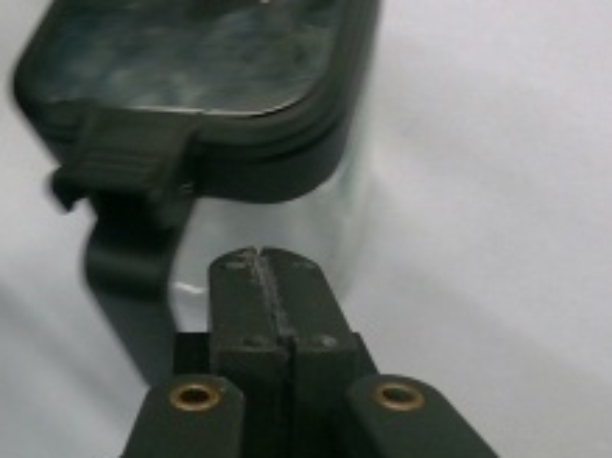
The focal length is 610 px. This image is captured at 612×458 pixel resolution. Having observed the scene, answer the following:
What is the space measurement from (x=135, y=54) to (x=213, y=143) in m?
0.030

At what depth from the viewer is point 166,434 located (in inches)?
2.41

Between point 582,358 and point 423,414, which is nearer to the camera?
point 423,414

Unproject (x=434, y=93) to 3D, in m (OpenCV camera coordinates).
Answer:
(0.043, -0.047, 0.226)

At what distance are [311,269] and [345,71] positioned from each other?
39 mm

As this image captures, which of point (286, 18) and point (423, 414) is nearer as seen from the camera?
point (423, 414)

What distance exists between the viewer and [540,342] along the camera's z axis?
6.83 inches

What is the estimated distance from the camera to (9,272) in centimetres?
20.1

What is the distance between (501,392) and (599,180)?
76 mm

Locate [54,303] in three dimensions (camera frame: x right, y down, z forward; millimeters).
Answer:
(-84, 25, 193)

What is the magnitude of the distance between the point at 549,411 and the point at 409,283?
0.050 m

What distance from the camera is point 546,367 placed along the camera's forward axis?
170mm

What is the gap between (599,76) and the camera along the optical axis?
22.3cm

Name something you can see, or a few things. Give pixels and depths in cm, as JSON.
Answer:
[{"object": "latch", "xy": [124, 168], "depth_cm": 8.7}]

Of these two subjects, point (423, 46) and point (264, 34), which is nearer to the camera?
point (264, 34)

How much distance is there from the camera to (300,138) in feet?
0.364

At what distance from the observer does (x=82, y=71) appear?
0.395ft

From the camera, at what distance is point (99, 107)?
11.4 cm
